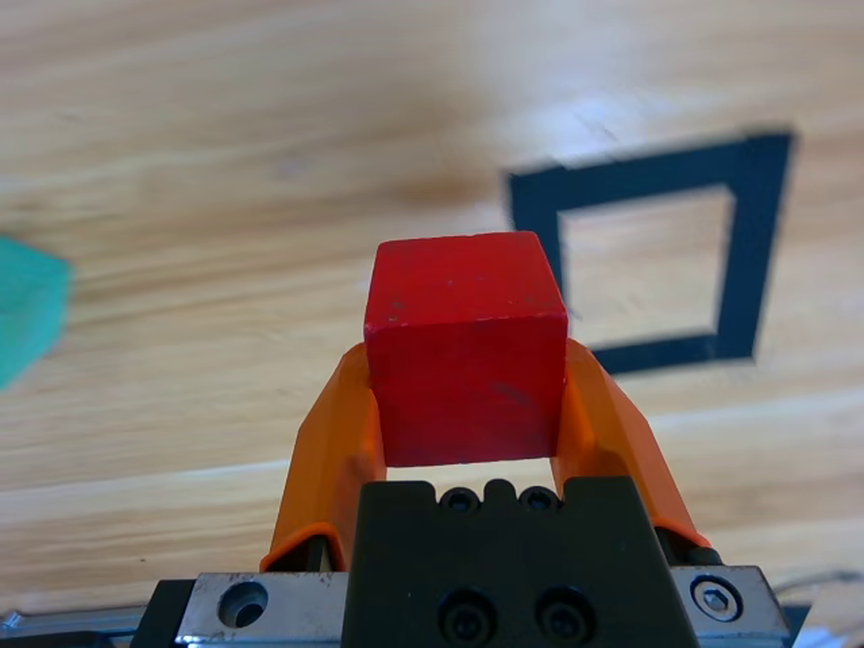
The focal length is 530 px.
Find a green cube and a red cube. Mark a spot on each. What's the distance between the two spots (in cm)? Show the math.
Green cube: at (26, 311), depth: about 19.4 cm
Red cube: at (465, 344), depth: about 11.1 cm
Difference across the image: about 15.7 cm
Depth difference = 19.4 - 11.1 = 8.3 cm
Distance = sqrt(difference across the image^2 + depth difference^2) = sqrt(15.7^2 + 8.3^2) = 17.8 cm
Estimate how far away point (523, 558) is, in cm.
6.8
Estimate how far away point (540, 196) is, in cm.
19.8
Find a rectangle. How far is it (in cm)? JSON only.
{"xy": [650, 253], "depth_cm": 20.9}
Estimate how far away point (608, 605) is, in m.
0.062
